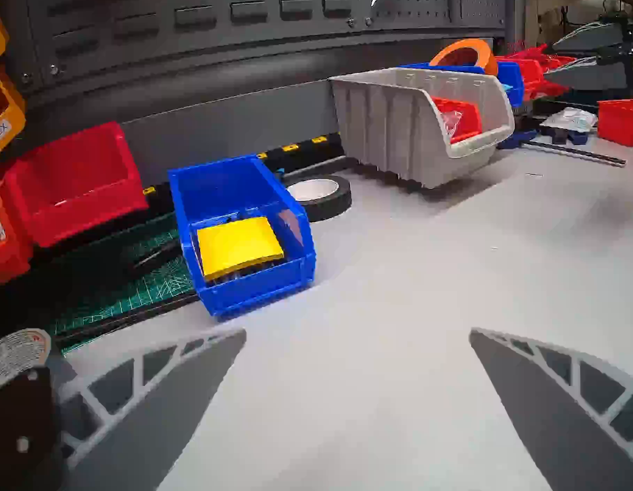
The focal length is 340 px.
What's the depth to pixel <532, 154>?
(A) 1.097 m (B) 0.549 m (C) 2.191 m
B
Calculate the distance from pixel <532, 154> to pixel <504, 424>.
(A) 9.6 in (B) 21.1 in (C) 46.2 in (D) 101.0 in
B
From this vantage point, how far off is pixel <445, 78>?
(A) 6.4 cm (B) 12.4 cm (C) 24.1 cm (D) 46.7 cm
D
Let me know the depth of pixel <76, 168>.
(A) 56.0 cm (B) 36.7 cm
B
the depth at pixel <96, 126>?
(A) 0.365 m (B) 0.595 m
A
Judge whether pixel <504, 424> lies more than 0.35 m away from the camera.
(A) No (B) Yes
A
